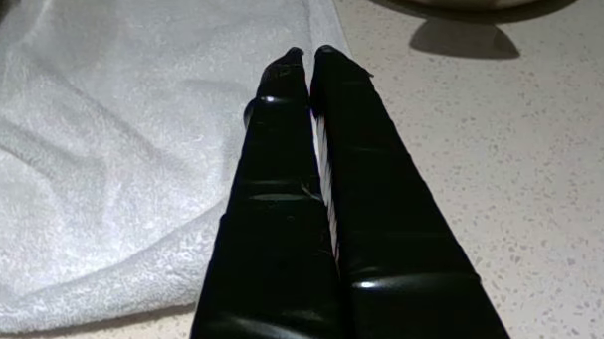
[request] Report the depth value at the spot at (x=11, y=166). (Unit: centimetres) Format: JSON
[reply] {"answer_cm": 36.0}
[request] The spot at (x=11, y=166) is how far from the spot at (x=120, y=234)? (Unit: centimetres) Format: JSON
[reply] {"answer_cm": 8.3}
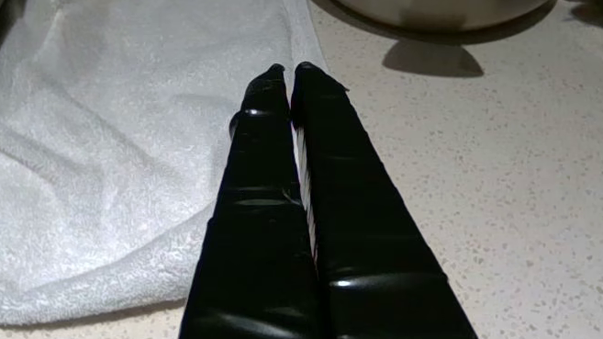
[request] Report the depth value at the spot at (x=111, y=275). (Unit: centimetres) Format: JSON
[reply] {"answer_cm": 31.1}
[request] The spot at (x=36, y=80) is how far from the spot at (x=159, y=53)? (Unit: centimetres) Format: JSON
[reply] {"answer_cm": 9.1}
